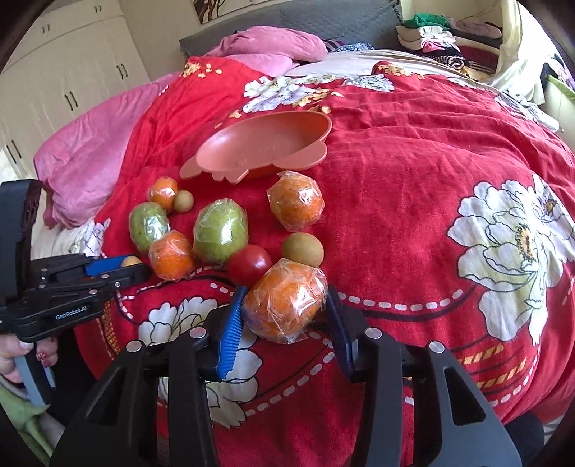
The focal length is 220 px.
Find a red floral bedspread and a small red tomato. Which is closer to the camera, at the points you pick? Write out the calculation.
Red floral bedspread: pixel (446, 234), depth ≈ 11.0 cm
Small red tomato: pixel (250, 261), depth ≈ 13.4 cm
Compare the depths: 11.0 < 13.4
Closer: red floral bedspread
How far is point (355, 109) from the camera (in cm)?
24.3
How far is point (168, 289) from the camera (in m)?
0.153
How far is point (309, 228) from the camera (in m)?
0.154
